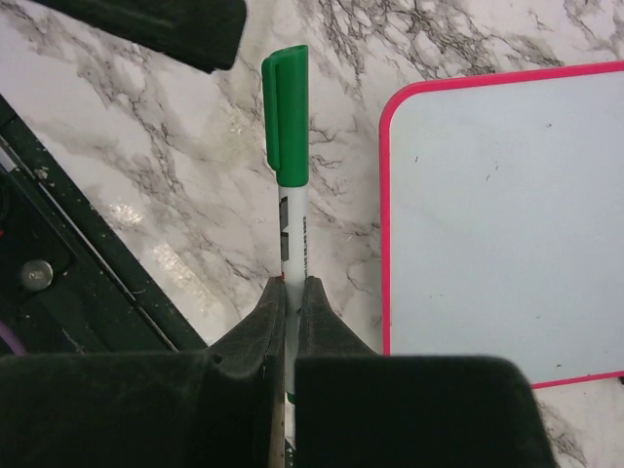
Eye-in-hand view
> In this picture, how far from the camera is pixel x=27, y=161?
About 0.377 meters.
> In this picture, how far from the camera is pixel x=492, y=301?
About 0.304 meters.
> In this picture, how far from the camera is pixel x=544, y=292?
About 0.304 meters.
